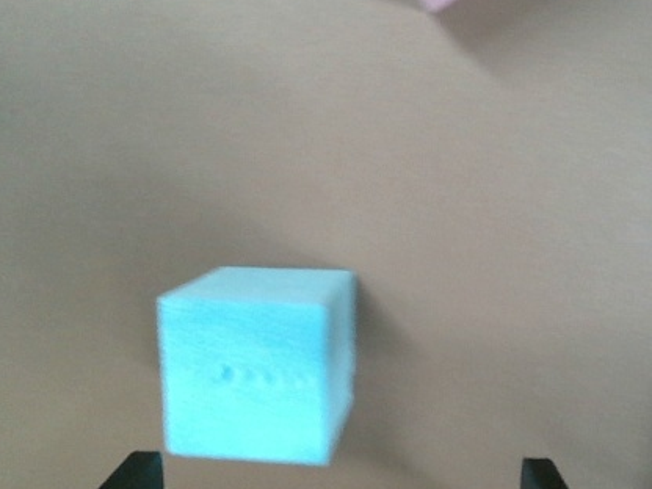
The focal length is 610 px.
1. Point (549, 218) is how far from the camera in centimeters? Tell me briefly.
Looks like 24.3 centimetres.
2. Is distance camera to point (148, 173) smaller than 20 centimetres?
nope
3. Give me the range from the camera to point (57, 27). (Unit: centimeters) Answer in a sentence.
I'd say 27.0 centimetres.
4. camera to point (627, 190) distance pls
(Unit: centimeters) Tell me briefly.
23.6 centimetres or so.
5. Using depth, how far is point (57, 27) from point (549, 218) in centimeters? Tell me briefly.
Around 22.2 centimetres, point to point.
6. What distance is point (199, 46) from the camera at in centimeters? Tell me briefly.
25.9 centimetres or so.
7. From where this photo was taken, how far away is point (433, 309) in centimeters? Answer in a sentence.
It's about 25.7 centimetres away.
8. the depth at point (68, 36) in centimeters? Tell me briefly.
Roughly 26.9 centimetres.
